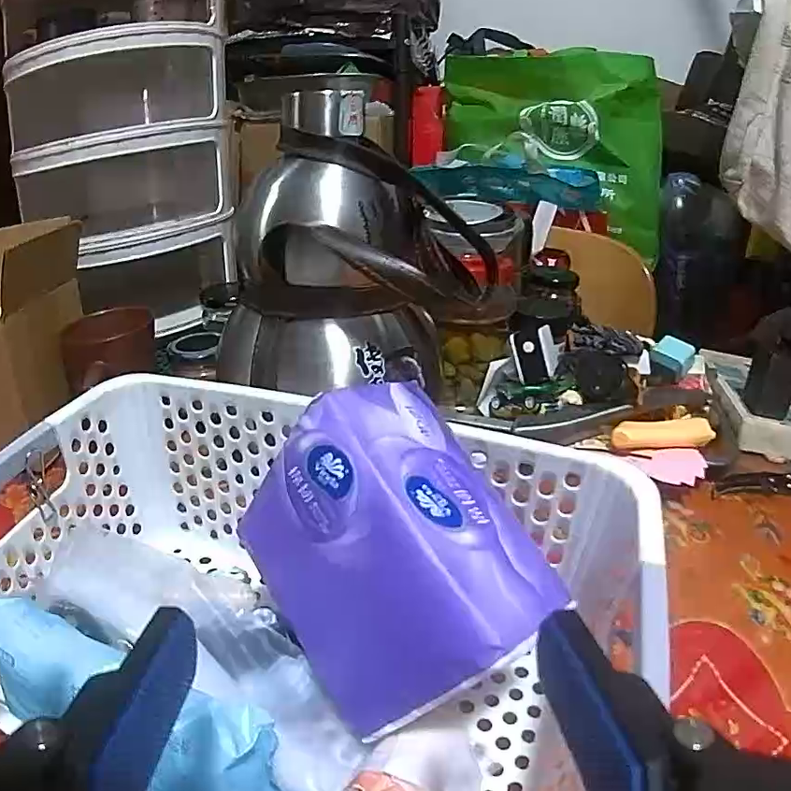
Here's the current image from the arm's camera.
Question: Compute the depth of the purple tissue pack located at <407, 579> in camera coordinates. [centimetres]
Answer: Around 20 centimetres.

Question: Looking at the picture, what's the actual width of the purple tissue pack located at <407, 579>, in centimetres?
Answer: Around 11 centimetres.

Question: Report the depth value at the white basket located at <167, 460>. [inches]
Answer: Around 14 inches.

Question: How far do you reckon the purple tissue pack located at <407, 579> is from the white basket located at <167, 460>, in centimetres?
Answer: Around 21 centimetres.

